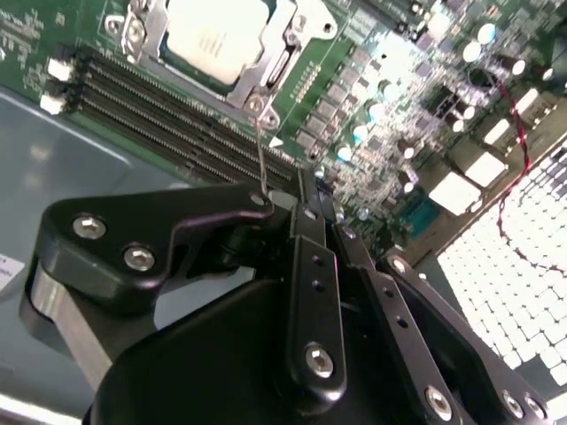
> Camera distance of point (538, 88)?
That's 17.5 cm.
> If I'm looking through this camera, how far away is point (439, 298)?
Approximately 10.7 cm.
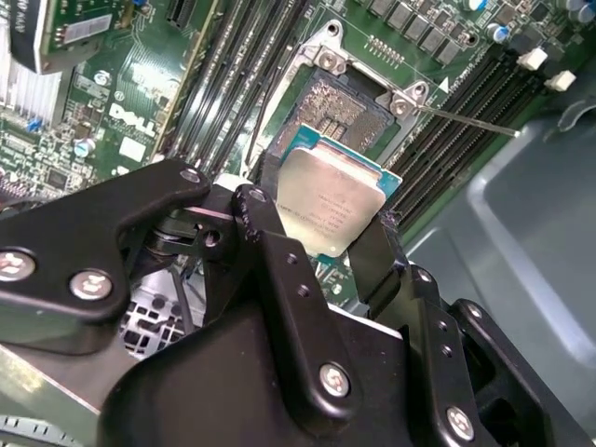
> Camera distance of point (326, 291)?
That's 28.4 cm.
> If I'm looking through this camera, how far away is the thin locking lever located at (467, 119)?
Approximately 15.7 cm.
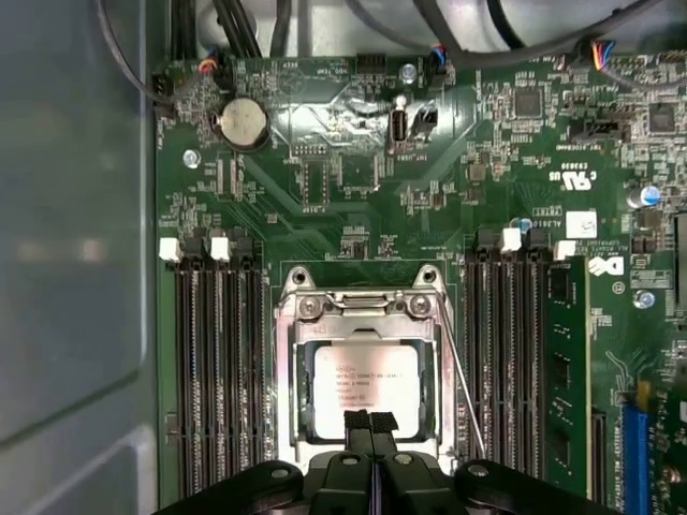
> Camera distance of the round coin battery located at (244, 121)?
That's 17.8 cm.
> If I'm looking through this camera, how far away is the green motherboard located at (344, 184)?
Approximately 18.3 cm.
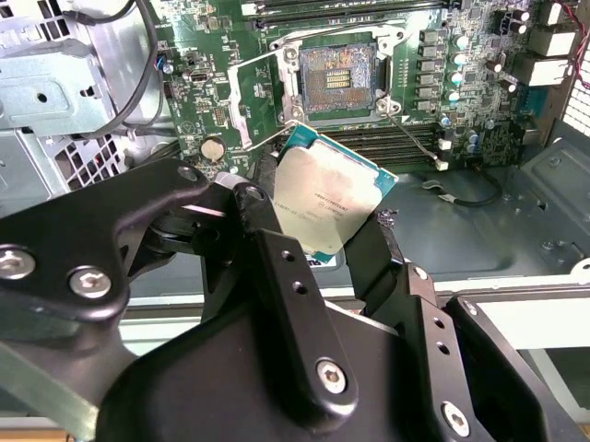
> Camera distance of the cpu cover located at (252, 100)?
That's 30.4 cm.
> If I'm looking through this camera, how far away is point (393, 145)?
Approximately 32.3 cm.
